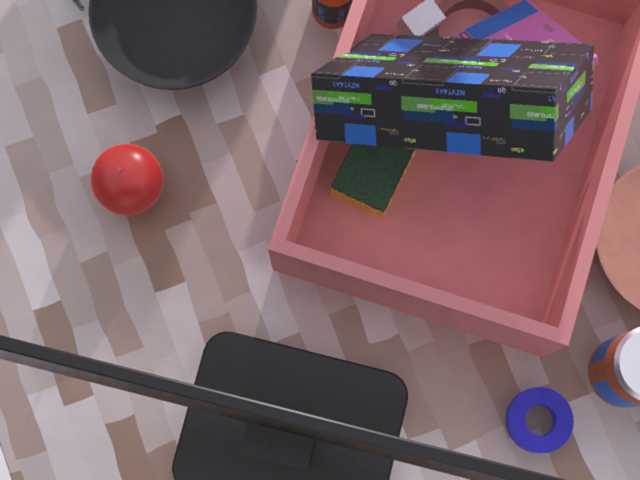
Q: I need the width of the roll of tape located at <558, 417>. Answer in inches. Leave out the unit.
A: 2.7
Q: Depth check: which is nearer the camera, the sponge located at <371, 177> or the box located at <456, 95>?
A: box
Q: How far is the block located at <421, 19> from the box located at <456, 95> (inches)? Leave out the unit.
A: 8.3
